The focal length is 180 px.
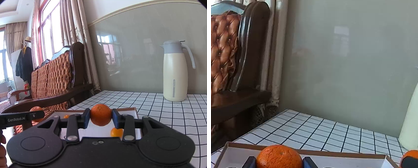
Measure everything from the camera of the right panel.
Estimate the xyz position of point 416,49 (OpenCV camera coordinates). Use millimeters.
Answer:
(379, -141, 598)

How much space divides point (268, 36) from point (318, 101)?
312 millimetres

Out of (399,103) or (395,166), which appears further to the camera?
(399,103)

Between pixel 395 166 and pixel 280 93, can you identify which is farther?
pixel 280 93

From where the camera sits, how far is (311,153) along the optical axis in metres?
0.321

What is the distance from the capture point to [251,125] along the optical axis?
0.624 metres

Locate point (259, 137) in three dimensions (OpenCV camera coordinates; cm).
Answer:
(-13.4, 13.1, 42.5)

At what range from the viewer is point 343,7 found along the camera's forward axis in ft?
2.151

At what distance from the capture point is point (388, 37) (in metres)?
0.624

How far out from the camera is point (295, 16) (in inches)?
27.65

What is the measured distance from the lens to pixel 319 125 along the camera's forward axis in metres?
0.592

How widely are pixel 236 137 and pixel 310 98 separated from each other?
0.316 m

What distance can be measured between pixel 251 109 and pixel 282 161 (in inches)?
21.28

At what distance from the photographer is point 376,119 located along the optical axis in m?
0.652

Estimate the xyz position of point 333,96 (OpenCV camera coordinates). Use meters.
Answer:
(0.070, 0.046, 0.692)

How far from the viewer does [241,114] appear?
1.804 feet

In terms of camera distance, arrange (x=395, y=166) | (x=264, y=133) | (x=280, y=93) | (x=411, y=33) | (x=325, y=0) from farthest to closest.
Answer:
(x=280, y=93), (x=325, y=0), (x=411, y=33), (x=264, y=133), (x=395, y=166)

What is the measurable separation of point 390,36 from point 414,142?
36.9 cm

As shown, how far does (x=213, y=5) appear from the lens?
663mm

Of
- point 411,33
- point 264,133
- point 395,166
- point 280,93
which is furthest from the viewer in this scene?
point 280,93

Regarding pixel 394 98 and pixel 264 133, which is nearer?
pixel 264 133

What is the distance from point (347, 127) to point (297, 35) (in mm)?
391

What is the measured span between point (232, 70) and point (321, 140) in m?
0.355
